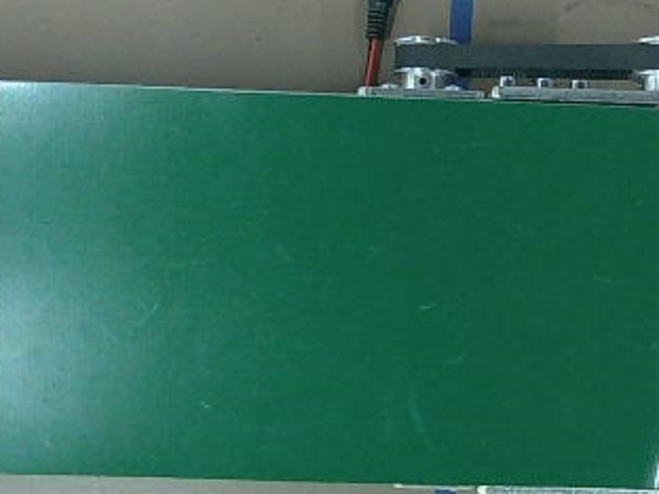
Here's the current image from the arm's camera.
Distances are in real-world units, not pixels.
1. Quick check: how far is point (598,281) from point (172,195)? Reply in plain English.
Roughly 0.168 m in a straight line.
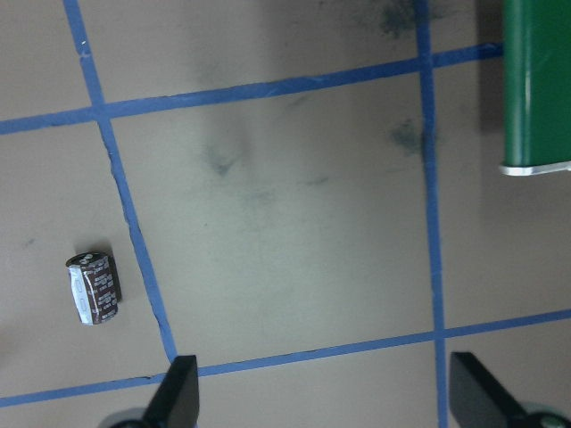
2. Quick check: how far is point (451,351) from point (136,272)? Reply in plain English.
Roughly 0.293 m in a straight line.
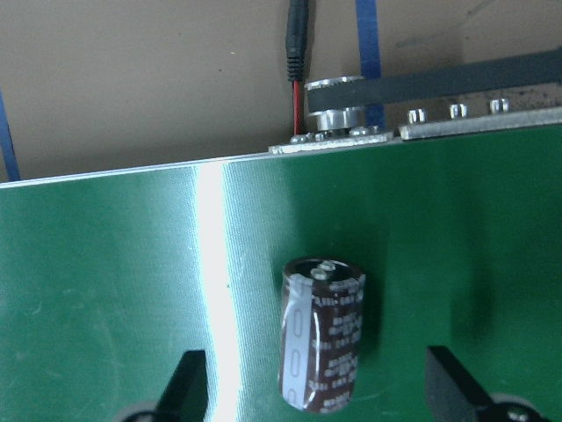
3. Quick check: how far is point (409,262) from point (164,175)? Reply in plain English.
Roughly 0.110 m in a straight line.
